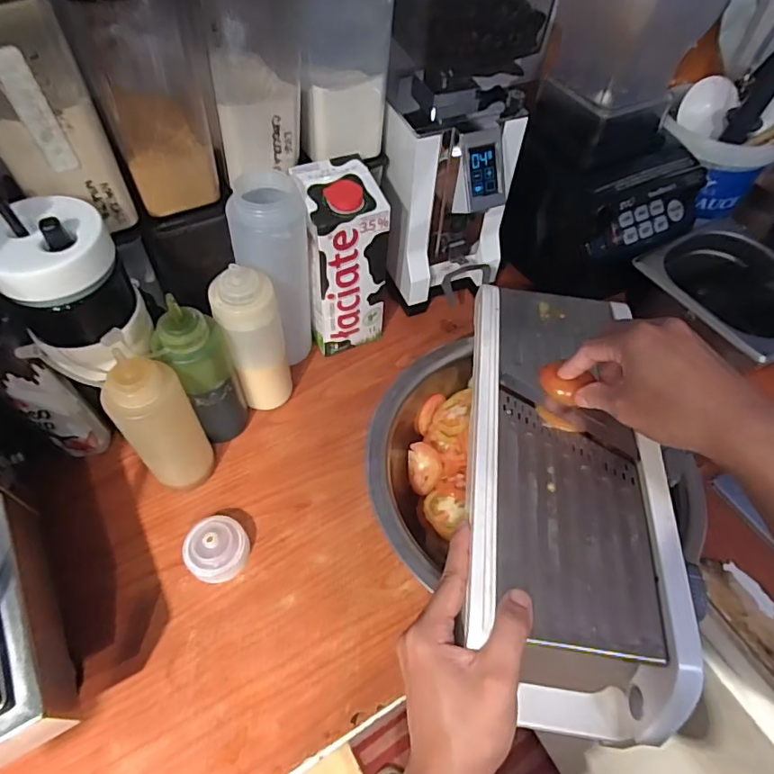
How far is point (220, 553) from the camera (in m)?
0.451
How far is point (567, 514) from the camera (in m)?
0.370
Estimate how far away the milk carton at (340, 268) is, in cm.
56.0
